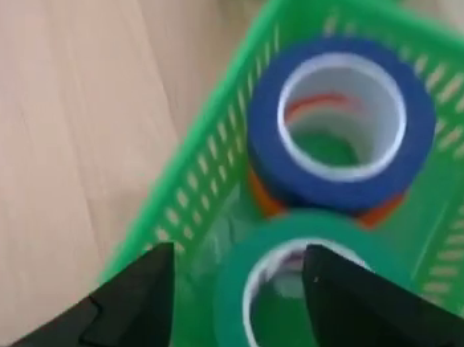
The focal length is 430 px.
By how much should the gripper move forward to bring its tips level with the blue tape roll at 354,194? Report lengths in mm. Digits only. 31
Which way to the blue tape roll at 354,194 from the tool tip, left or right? right
